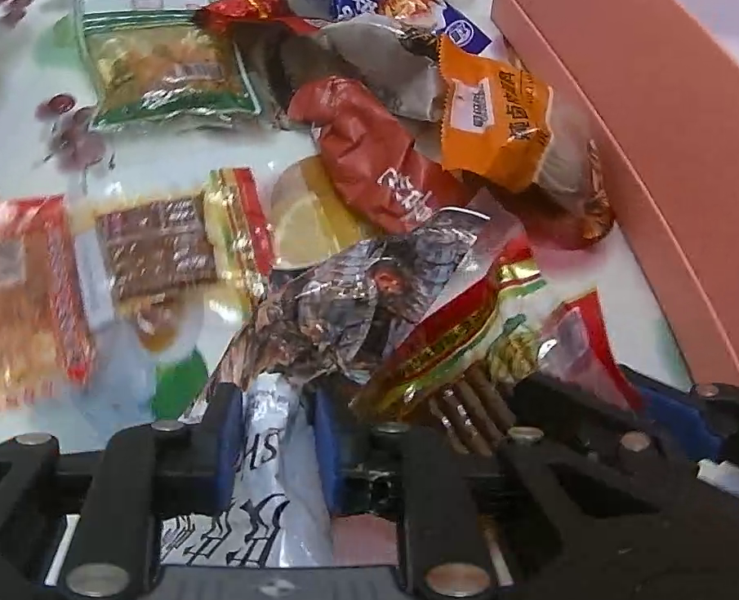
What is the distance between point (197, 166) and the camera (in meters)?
0.300

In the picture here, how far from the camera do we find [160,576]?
61mm

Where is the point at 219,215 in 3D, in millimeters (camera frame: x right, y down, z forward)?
(-71, -40, 283)

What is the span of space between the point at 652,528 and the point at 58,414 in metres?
0.217

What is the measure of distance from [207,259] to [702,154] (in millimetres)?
228

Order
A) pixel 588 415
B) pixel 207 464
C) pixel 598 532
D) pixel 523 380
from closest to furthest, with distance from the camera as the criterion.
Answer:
pixel 598 532 → pixel 207 464 → pixel 588 415 → pixel 523 380

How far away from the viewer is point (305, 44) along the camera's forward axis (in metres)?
0.365

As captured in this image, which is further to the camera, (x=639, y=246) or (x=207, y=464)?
(x=639, y=246)

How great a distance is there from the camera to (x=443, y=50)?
30.5 centimetres

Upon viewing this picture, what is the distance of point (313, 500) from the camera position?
0.464 ft

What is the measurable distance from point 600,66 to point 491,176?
0.339ft

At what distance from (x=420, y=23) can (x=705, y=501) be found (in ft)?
1.199

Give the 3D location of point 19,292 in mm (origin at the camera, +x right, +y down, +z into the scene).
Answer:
(-156, -1, 242)

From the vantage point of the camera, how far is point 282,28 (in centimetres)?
36.8

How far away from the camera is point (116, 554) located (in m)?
0.063

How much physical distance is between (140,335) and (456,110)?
17.8 centimetres

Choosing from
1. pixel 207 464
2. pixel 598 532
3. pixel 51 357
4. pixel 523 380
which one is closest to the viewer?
pixel 598 532

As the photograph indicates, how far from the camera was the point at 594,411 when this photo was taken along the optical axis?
0.139 metres

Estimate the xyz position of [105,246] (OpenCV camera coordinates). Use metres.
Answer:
(-0.121, -0.024, 0.264)

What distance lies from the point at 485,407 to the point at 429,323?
1.18 inches

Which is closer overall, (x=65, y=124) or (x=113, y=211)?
(x=113, y=211)

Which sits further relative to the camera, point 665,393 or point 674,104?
point 674,104

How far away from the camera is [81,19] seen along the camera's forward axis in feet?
1.099
